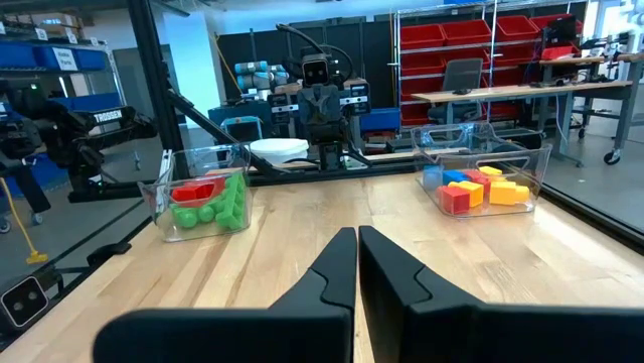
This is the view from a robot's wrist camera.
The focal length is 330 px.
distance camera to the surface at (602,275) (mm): 363
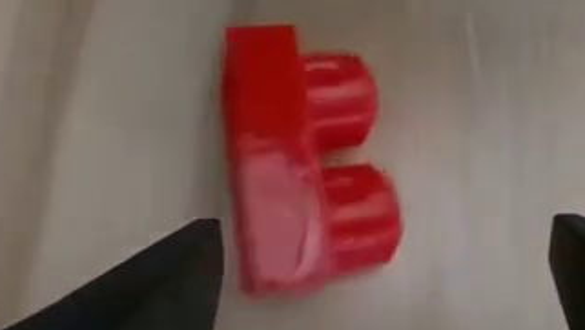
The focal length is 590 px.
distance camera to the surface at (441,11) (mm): 182
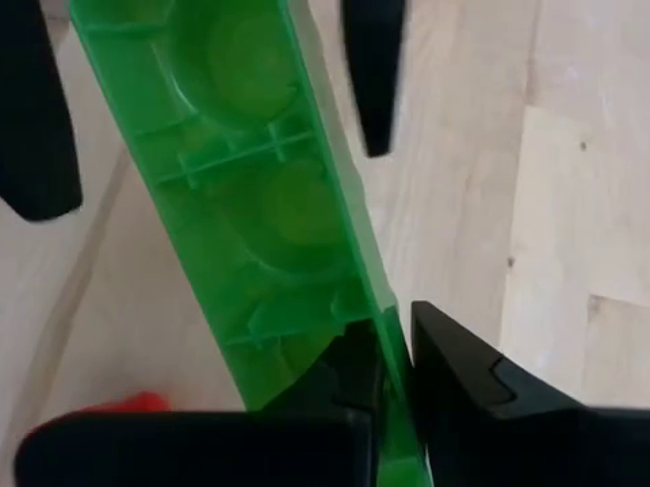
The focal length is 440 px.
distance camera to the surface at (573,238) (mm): 221
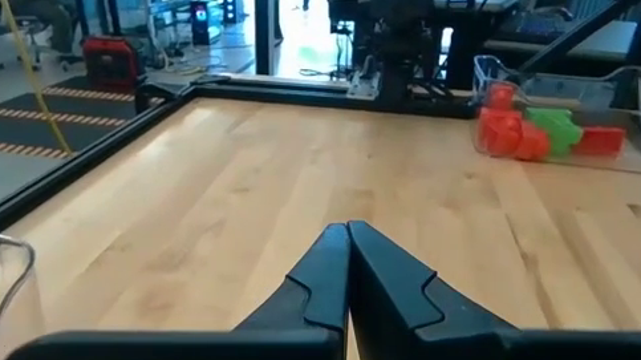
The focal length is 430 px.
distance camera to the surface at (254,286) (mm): 357
